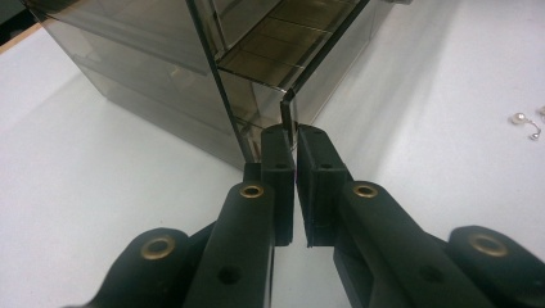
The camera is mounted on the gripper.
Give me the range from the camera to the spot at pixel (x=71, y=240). 0.143 metres.
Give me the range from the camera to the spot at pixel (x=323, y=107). 0.169 metres.
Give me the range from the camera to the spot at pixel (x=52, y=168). 0.172 metres.
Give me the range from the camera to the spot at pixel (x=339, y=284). 0.117 metres.
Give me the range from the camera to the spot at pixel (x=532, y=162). 0.136 metres.
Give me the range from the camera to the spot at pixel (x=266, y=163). 0.083 metres.
